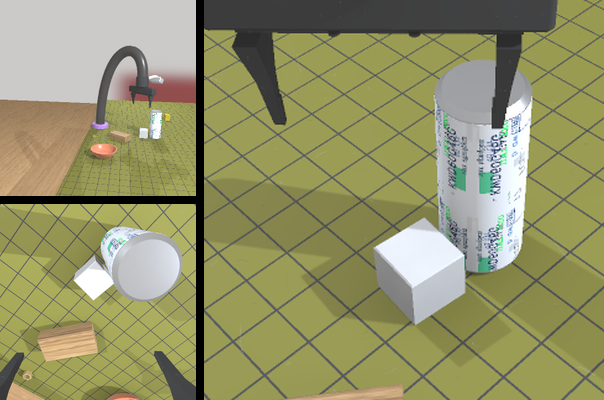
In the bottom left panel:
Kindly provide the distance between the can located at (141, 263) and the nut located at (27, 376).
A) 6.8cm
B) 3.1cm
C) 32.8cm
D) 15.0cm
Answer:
C)
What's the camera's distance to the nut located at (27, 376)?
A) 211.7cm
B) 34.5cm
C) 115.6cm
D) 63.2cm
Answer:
B)
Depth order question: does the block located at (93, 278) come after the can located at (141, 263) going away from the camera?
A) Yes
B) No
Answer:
A)
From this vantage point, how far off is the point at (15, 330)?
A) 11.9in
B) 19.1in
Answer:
A)
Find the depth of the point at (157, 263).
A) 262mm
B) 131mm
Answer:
B)
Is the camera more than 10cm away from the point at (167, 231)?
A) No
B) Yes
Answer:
B)
